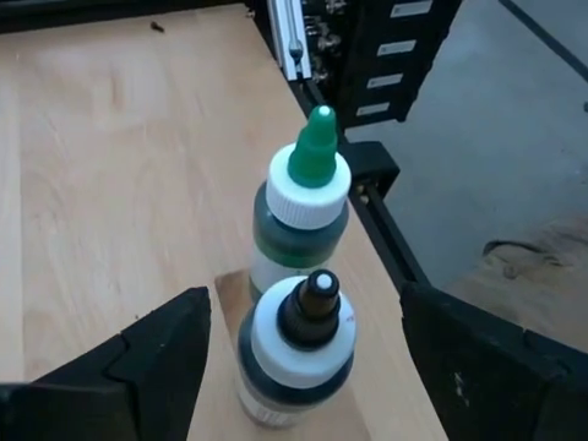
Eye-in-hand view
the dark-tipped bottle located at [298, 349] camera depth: 0.111 meters.
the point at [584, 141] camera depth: 1.385 meters.
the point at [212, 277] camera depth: 0.213 meters.
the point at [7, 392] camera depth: 0.034 meters.
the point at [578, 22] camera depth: 1.825 meters.
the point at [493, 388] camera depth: 0.073 meters.
